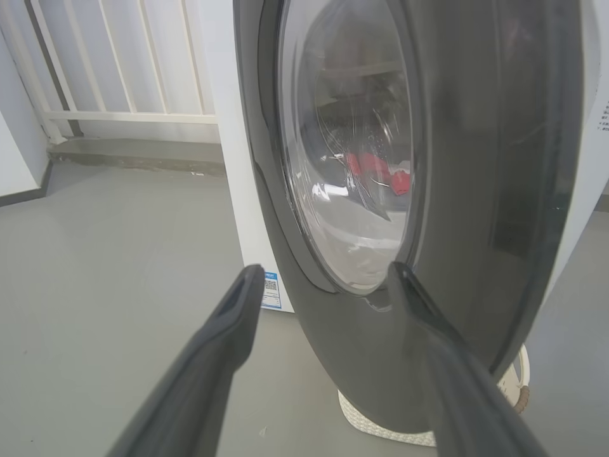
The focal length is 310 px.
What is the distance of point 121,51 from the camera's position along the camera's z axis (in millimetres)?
1289

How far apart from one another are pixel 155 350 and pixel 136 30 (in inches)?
48.88

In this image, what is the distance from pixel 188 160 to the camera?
1.375 metres

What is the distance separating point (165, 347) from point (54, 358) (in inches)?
9.44

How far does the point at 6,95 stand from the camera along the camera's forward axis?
4.201ft

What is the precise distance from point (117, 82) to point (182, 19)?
454 millimetres

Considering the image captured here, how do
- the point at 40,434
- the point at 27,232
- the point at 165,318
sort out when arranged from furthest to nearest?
1. the point at 27,232
2. the point at 165,318
3. the point at 40,434

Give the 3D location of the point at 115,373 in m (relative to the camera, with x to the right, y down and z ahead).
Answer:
(-0.380, 0.292, 0.637)

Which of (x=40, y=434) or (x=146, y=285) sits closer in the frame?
(x=40, y=434)

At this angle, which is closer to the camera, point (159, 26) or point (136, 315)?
point (136, 315)

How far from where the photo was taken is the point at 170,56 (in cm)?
125.2

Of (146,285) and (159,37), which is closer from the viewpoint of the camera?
(146,285)

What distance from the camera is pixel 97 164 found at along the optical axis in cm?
158.0

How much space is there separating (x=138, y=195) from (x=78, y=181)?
0.418 meters

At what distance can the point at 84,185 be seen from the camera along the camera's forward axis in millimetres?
1450

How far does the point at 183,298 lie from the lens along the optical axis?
80.2 centimetres

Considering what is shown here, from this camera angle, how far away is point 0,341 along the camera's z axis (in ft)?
2.379

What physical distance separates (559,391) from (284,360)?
51.8cm

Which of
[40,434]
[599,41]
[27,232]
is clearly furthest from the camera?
[27,232]

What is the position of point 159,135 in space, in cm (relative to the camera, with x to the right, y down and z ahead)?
(-70.8, -45.4, 153.2)

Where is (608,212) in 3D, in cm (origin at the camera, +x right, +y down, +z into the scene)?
(109.9, -5.5, 101.3)

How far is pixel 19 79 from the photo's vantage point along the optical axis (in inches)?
55.25

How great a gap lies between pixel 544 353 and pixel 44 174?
1996 mm
